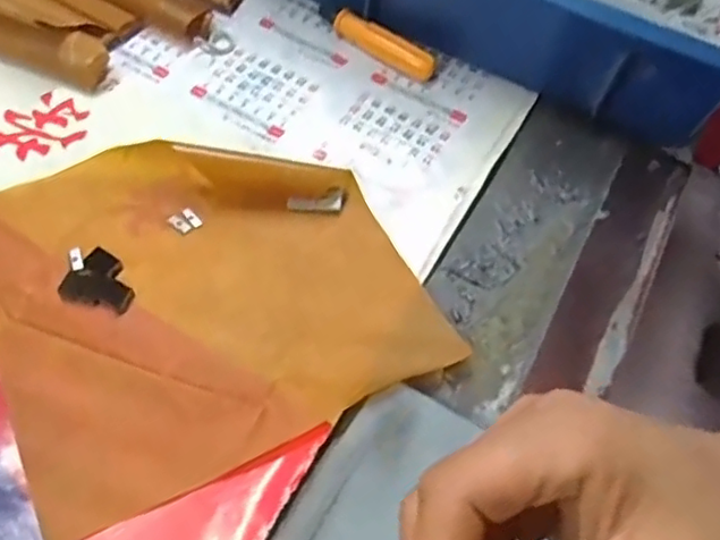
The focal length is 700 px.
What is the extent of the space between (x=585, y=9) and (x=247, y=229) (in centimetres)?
20.5

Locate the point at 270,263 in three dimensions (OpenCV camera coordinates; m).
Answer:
(-0.045, -0.003, 0.345)

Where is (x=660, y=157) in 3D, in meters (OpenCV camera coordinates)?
(0.173, -0.065, 0.417)

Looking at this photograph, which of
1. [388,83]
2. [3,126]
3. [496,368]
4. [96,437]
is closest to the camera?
[96,437]

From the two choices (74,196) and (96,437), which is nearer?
(96,437)

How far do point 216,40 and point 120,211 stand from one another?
0.135 metres

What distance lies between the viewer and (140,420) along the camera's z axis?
0.294 m

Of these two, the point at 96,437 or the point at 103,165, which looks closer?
the point at 96,437

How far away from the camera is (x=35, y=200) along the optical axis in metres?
0.347

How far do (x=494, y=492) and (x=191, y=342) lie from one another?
0.570 feet

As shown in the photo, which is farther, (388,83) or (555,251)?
(388,83)

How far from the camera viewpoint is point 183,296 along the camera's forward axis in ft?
1.085

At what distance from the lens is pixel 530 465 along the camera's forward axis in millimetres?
190

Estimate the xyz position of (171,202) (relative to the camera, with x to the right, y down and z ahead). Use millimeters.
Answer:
(-98, -35, 359)

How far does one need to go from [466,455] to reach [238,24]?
1.099 ft

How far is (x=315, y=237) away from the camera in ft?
1.173

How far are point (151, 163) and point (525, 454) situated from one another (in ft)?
0.839

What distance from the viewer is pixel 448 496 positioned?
0.618 feet

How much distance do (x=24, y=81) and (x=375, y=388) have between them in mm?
269

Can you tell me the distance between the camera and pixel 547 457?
0.628 ft

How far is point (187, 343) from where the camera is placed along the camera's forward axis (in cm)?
31.6

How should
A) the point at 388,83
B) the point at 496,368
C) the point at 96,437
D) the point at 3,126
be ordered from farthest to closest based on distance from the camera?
the point at 388,83 → the point at 3,126 → the point at 496,368 → the point at 96,437

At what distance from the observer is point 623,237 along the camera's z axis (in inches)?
15.28
